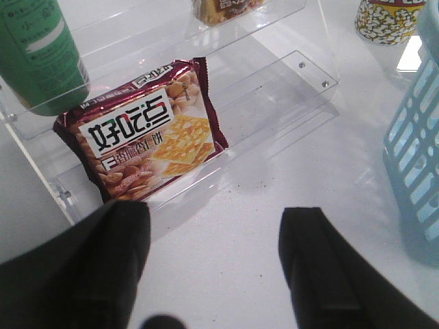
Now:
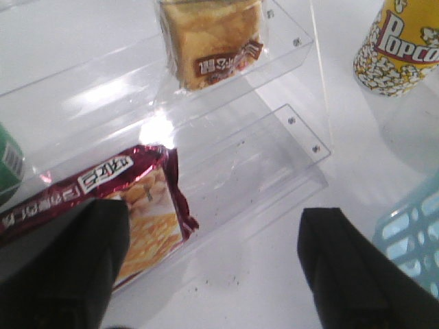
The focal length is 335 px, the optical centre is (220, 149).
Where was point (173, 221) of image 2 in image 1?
[207, 128]
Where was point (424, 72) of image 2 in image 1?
[415, 15]
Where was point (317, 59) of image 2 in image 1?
[322, 22]
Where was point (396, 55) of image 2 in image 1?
[388, 2]
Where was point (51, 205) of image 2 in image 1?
[114, 95]
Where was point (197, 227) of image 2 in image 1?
[227, 147]
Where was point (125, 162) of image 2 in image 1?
[167, 68]
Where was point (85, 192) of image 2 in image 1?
[138, 87]
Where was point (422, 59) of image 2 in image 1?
[412, 2]
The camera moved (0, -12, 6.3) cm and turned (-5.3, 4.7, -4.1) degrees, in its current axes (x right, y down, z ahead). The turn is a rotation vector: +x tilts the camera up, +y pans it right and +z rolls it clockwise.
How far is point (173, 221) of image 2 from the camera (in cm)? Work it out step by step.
In image 1: (207, 128)
Lens distortion: small
With the camera's turn undone = (207, 128) rotated by (5.3, -4.7, 4.1) degrees = (182, 95)
Shift in y = 95 - 221 = -126 px
Pixels from centre = 95 - 149 = -54 px
Depth = (focal length · move down - pixels from centre · move ahead) / shift = (335 · (-12) - (-54) · 6.3) / (-126) = (-4020 - (-340.2)) / (-126) = -3679.8 / (-126) = 29.2 cm
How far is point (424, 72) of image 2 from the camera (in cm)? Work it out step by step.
In image 1: (415, 15)
Lens distortion: small
With the camera's turn undone = (415, 15) rotated by (5.3, -4.7, 4.1) degrees = (397, -2)
Shift in y = -2 - 72 = -74 px
Pixels from centre = -2 - 149 = -151 px
Depth = (focal length · move down - pixels from centre · move ahead) / shift = (335 · (-12) - (-151) · 6.3) / (-74) = (-4020 - (-951.3)) / (-74) = -3068.7 / (-74) = 41.5 cm
